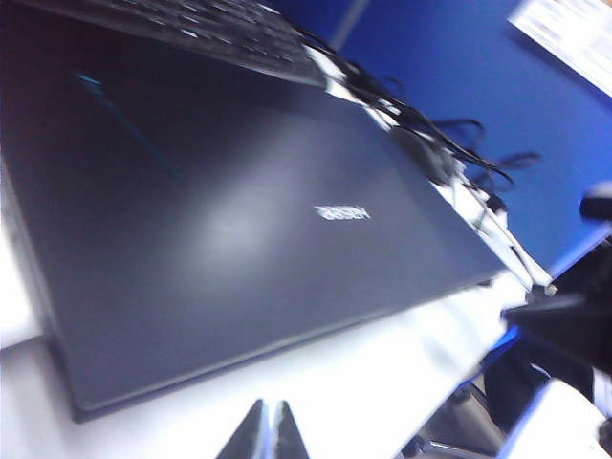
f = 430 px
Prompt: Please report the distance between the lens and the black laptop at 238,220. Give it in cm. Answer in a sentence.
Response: It's about 23.2 centimeters away.

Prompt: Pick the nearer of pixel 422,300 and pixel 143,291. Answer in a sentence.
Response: That's pixel 143,291.

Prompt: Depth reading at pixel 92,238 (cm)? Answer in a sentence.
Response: Pixel 92,238 sits about 17.3 centimeters away.

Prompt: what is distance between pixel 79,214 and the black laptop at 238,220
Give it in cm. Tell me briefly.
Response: Close to 7.7 centimeters.

